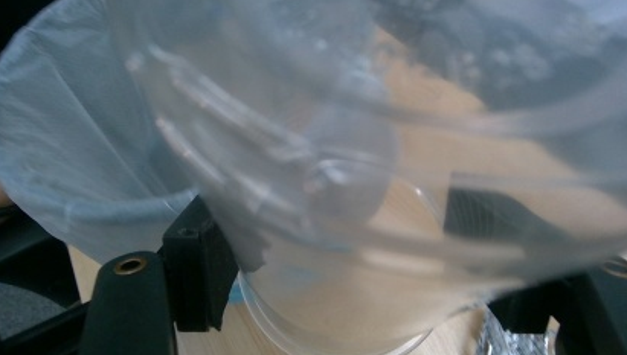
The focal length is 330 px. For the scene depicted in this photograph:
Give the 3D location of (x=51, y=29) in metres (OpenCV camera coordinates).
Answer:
(-0.182, -0.103, 0.231)

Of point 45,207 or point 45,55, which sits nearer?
point 45,207

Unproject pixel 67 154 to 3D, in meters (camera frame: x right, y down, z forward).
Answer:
(-0.172, -0.016, 0.233)

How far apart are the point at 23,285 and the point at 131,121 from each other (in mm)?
392

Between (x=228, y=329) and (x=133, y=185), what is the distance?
7.37 inches

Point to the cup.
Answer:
[353,195]

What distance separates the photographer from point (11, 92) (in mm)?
203

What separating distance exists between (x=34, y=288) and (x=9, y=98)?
0.457 meters

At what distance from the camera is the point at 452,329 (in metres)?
0.340

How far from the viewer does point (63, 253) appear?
1.606 feet

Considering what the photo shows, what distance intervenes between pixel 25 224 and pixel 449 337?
55.3 cm

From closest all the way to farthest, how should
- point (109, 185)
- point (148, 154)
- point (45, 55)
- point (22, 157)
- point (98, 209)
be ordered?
point (98, 209) → point (22, 157) → point (45, 55) → point (109, 185) → point (148, 154)

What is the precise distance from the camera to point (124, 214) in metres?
0.152

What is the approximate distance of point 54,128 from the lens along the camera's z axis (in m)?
0.226

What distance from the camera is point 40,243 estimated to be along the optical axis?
1.460 ft

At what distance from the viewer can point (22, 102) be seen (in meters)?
0.209

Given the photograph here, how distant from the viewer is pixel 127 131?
30.1cm

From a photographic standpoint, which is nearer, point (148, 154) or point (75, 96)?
point (75, 96)
